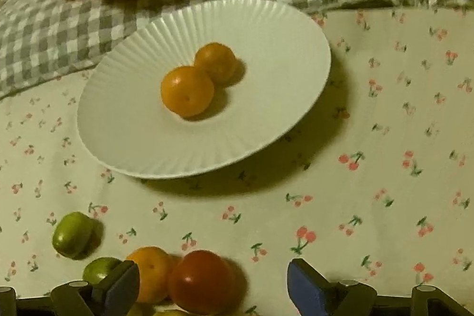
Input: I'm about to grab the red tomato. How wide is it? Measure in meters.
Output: 0.038 m
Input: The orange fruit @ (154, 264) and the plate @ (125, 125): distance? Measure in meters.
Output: 0.130 m
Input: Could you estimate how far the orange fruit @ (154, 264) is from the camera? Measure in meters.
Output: 0.204 m
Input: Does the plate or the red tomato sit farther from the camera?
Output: the plate
